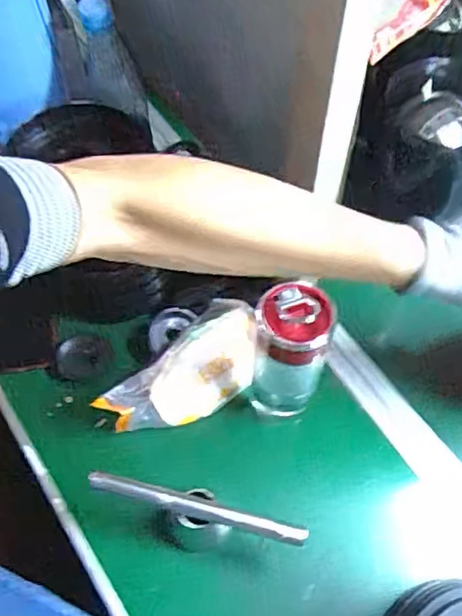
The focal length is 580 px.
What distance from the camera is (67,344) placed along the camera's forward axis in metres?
0.625

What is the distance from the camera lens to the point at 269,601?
51.5 cm

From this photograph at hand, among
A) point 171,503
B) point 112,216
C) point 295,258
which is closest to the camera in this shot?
point 112,216

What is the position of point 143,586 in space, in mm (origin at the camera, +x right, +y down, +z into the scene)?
(-87, 275, 535)

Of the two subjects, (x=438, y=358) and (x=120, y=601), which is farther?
(x=438, y=358)

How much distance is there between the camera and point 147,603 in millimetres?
526

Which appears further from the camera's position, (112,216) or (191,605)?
(191,605)

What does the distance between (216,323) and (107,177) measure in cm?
28.0

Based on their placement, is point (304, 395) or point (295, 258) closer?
point (295, 258)

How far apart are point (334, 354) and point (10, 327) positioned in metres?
0.367

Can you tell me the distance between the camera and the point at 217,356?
23.82 inches

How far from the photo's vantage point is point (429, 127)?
2.105 feet

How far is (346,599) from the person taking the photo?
506 mm

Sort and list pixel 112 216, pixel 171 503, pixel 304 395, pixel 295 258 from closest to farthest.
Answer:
pixel 112 216 → pixel 295 258 → pixel 171 503 → pixel 304 395

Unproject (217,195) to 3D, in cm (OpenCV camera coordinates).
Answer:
(-0.8, -6.6, 37.6)

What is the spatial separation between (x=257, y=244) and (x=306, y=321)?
0.371 ft

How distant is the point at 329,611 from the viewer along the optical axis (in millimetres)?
503

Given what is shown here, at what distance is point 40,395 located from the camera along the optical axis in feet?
2.054

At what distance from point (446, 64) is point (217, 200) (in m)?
0.405

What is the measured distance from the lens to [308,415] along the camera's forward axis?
621 mm

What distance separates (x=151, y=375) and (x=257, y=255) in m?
0.230

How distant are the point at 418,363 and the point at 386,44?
35.0 cm

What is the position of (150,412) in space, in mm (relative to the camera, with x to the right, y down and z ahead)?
(-81, 108, 579)
